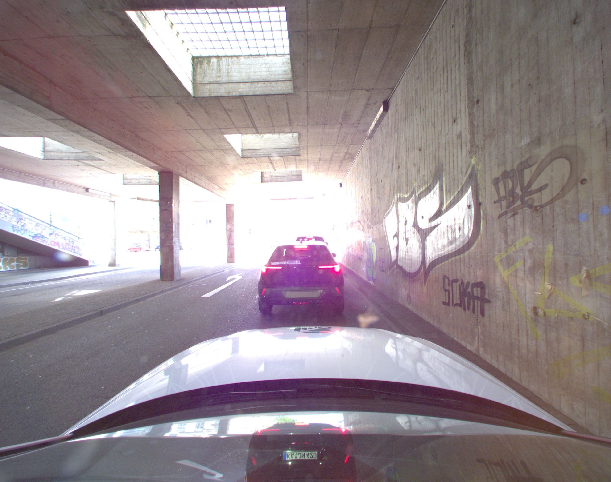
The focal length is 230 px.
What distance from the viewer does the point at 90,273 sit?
12.7 meters

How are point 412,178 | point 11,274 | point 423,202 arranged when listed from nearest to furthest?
point 423,202 → point 412,178 → point 11,274

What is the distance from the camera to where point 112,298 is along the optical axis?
19.1 feet

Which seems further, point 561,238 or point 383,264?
point 383,264

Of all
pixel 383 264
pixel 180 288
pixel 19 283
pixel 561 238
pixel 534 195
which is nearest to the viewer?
pixel 561 238

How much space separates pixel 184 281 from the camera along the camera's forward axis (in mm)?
8379

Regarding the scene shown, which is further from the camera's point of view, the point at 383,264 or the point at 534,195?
the point at 383,264

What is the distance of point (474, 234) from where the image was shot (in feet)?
9.17

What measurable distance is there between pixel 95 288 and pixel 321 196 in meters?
13.0

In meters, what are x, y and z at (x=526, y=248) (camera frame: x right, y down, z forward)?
(2.05, 0.08, 2.16)

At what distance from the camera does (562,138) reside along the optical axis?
1.85 m

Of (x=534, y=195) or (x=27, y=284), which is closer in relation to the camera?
(x=534, y=195)

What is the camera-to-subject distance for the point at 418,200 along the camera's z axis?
4.25m

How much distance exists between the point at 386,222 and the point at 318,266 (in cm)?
252

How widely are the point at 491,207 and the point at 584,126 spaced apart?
992mm

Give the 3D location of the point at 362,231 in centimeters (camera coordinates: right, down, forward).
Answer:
(199, -32, 867)

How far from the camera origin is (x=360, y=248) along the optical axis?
30.0ft

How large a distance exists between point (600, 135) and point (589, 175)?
0.26 meters

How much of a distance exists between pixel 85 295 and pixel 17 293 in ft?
10.2

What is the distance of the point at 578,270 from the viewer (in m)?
1.75

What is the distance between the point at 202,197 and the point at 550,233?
58.5 feet

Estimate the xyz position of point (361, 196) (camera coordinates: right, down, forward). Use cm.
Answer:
(197, -163, 872)

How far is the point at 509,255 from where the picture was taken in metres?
2.34
